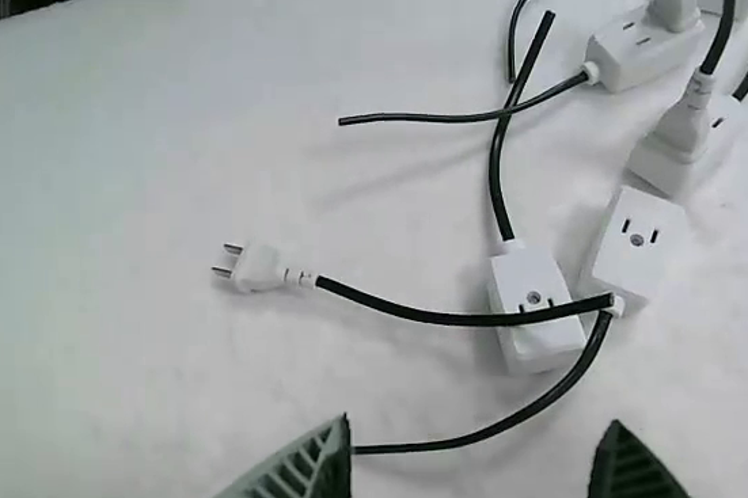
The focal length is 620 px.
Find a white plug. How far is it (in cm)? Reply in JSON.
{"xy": [638, 239], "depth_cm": 23.3}
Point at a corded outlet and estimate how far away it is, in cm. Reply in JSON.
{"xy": [633, 50], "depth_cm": 26.2}
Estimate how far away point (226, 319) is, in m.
0.247
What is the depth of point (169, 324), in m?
0.248
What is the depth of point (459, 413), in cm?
22.9
